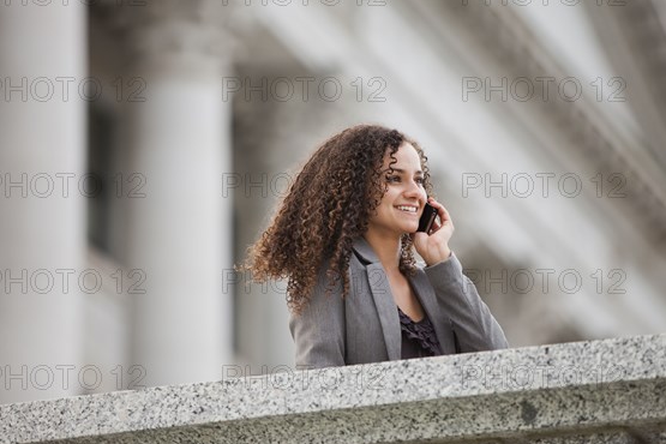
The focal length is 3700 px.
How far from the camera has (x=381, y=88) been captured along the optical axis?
60.1 meters

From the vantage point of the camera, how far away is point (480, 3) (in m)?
73.9

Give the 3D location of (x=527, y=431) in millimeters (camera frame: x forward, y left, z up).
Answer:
(11340, -596, -642)

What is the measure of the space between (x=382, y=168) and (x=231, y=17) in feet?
101

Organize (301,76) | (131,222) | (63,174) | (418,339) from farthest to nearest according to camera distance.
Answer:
(301,76) → (131,222) → (63,174) → (418,339)

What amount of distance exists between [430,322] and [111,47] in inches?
1450

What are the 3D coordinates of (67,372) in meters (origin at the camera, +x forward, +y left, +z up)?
(31.77, 2.28, -1.29)

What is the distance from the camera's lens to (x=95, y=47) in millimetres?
50913

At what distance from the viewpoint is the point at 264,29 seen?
164 ft

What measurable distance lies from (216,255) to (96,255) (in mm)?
6227

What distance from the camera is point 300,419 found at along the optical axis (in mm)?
11768

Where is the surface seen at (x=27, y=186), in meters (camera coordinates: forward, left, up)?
(33.60, 2.78, 0.32)

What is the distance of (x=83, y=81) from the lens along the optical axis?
3979 centimetres

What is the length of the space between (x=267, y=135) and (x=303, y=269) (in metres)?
41.6

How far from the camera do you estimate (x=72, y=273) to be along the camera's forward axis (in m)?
33.5

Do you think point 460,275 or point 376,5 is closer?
point 460,275

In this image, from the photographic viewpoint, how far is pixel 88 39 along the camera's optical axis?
5012 centimetres

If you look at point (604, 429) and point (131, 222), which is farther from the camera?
point (131, 222)

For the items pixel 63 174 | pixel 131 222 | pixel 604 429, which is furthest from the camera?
pixel 131 222

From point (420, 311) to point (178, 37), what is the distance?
102 feet

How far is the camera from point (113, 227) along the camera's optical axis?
180 feet

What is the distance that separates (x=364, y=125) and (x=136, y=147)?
30920 mm

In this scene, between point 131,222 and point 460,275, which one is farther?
point 131,222
